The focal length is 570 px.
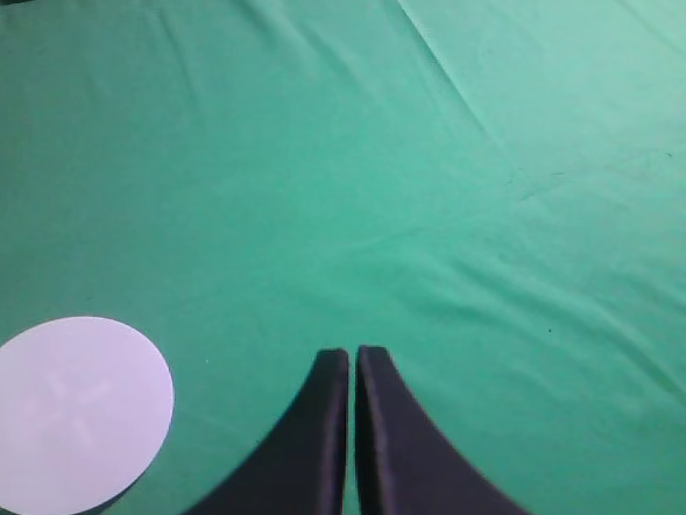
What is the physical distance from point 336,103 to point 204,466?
1.023ft

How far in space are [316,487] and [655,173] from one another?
489 mm

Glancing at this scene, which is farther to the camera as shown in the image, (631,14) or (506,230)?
(631,14)

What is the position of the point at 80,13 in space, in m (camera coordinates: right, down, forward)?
(-0.249, -0.233, 0.546)

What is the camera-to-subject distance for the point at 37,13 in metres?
0.543

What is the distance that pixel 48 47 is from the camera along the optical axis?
1.709 feet

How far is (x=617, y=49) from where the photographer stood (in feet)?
1.805

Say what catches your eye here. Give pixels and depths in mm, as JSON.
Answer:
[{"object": "round white plate", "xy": [68, 416], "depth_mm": 349}]

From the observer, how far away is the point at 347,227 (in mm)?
435

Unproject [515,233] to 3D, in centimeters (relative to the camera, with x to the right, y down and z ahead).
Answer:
(13.2, -1.8, 43.8)

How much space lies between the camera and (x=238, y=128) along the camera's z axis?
48.1 cm

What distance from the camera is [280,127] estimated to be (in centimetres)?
48.4

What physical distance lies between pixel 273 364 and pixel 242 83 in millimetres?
263

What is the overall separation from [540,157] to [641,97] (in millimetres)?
128

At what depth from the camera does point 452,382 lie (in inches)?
14.90

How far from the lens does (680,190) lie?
46.6 cm

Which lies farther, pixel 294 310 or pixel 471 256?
pixel 471 256

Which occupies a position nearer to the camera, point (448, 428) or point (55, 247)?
point (448, 428)
